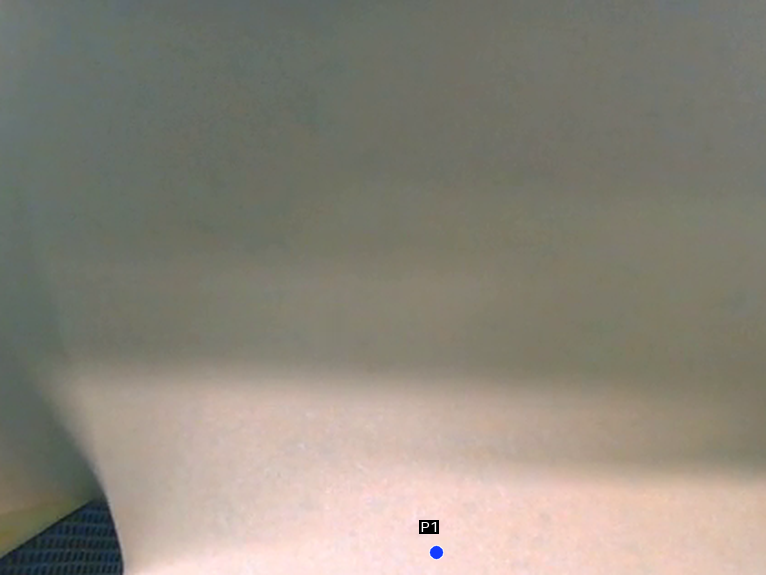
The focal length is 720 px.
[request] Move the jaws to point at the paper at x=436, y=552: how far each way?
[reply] left: 0.2 centimetres, down: 0.3 centimetres
